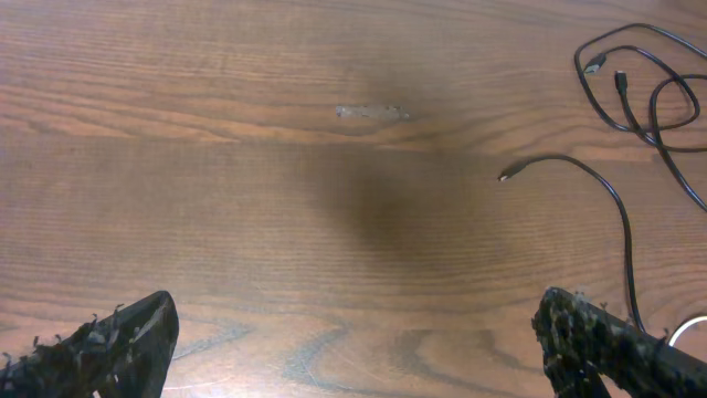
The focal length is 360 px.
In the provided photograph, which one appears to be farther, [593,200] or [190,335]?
[593,200]

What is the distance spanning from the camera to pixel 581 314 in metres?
0.078

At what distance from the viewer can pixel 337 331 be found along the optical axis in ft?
1.039

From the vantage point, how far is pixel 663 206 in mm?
389

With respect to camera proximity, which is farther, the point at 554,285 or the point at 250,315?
the point at 554,285

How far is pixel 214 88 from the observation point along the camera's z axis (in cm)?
38.8

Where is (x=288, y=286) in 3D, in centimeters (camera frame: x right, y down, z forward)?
(-5.6, 8.1, 32.6)

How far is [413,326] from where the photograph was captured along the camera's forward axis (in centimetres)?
32.4

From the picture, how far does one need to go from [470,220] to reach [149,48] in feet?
1.300

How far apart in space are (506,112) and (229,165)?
31.3cm

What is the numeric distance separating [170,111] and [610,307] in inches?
19.08

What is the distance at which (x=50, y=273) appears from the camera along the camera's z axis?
31.1 cm

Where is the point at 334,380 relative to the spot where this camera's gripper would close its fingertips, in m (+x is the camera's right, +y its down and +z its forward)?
(-0.013, 0.121, 0.208)

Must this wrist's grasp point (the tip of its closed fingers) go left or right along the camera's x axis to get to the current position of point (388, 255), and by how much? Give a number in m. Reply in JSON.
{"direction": "right", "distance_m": 0.037}

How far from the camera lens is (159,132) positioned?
36.5cm

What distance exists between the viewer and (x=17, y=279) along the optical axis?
0.307 meters

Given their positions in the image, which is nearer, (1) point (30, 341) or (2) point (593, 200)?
(1) point (30, 341)

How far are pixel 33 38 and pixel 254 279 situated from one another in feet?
1.193

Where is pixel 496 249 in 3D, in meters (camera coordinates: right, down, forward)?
(0.146, 0.052, 0.355)

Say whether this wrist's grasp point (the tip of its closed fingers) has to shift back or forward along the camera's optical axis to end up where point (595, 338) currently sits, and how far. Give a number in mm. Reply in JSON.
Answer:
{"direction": "back", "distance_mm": 22}

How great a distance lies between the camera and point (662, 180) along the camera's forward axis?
0.400 metres

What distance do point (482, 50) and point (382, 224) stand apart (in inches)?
10.31

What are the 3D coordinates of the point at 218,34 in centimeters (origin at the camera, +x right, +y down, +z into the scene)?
(-15.3, -18.8, 41.2)

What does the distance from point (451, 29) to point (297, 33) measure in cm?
19.1

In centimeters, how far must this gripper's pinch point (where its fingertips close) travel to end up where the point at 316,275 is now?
24.1
